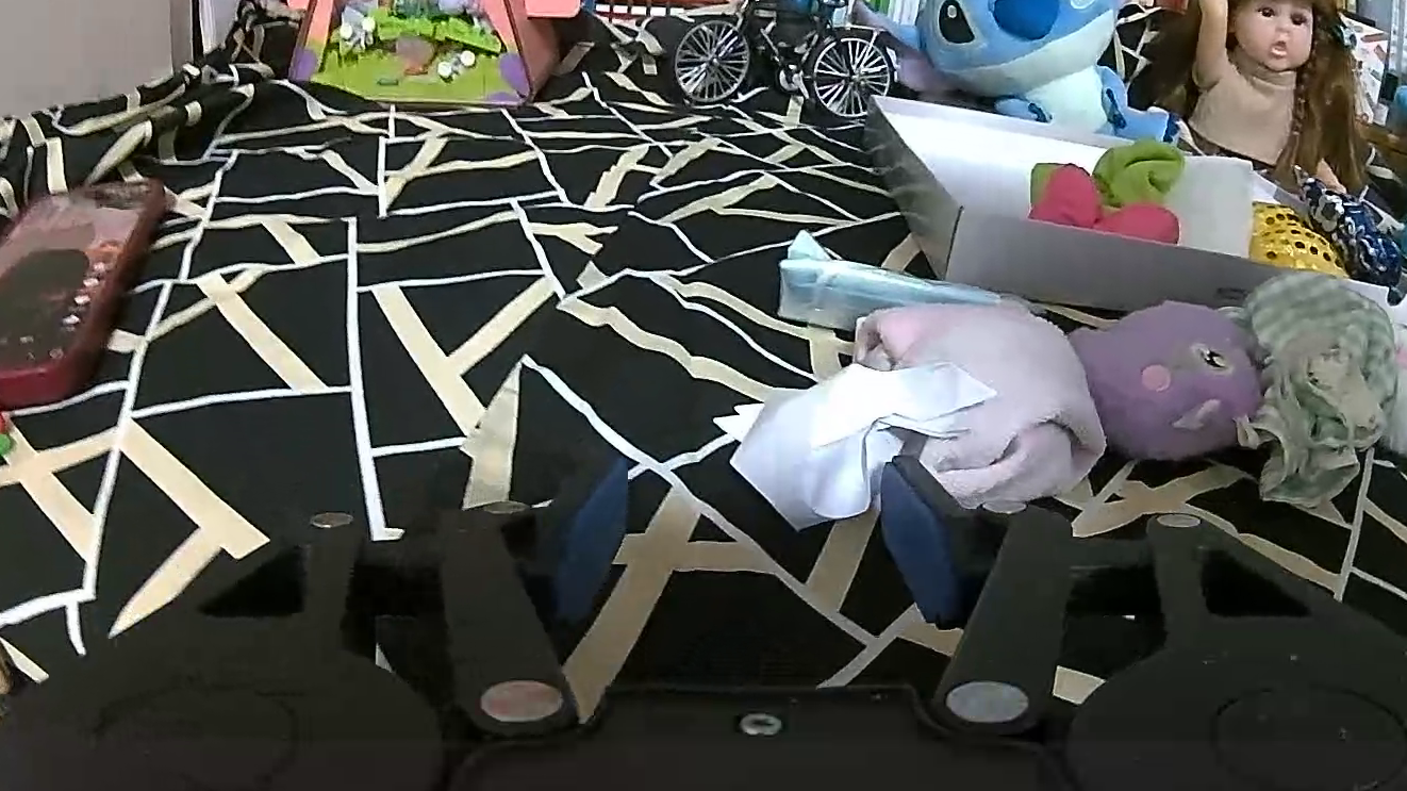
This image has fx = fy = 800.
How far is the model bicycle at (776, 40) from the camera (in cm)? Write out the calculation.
True span ~ 16.0 cm
Endpoints: (686, 32), (889, 52)
Apparent span = sqrt((889 - 686)**2 + (52 - 32)**2) = 204 px
Depth = focal length * true span / apparent span = 800 * 16.0 / 204 = 62.7 cm
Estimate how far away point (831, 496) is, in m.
0.176
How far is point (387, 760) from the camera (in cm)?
4.7
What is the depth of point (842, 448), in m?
0.177
